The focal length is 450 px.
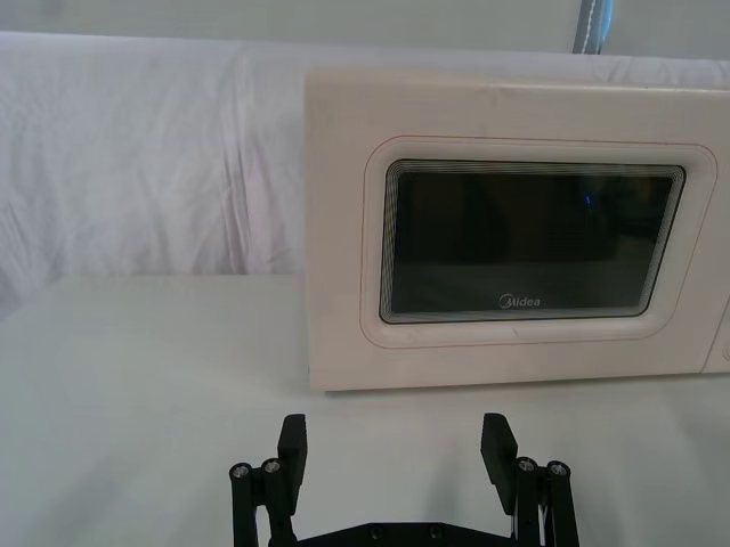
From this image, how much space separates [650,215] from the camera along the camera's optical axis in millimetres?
349

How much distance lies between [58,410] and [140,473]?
0.115 meters

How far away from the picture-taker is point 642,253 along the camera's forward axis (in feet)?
1.191

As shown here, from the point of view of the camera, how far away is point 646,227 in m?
0.353

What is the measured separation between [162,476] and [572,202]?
0.354 m

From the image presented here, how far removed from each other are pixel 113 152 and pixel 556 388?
62.3 cm

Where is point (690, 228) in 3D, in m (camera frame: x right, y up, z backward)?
(0.253, 0.036, -0.351)

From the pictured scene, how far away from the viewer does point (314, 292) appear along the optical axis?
12.92 inches

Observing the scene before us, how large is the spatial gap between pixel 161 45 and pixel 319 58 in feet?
0.676

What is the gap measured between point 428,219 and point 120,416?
0.294 meters

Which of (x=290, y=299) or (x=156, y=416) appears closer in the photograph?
(x=156, y=416)

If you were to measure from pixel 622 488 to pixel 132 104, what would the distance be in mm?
681

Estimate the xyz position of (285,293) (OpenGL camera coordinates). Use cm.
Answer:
(-10.6, -2.5, -58.5)

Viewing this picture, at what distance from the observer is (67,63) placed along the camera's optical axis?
573mm

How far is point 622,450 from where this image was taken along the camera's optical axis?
0.337 metres

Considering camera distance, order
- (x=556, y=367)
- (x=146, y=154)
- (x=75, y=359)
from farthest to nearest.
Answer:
(x=146, y=154) → (x=75, y=359) → (x=556, y=367)

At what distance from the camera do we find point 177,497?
0.971ft

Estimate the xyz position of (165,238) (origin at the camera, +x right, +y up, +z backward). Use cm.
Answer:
(-30.2, 5.3, -67.2)

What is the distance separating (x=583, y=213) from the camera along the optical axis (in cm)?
34.0

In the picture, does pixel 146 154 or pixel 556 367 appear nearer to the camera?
pixel 556 367

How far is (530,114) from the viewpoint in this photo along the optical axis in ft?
0.976

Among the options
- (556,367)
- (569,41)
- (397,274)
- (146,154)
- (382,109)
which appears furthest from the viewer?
(569,41)

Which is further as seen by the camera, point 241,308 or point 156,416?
point 241,308
